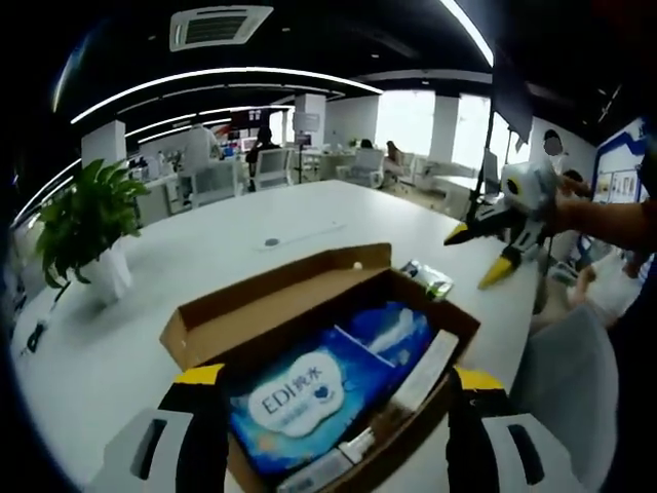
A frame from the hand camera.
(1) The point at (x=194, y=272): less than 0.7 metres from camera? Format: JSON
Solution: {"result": true}
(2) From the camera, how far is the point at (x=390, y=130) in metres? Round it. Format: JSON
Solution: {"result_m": 4.2}
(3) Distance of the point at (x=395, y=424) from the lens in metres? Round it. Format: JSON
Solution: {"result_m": 0.2}
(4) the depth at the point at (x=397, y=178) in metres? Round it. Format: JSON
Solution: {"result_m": 4.1}
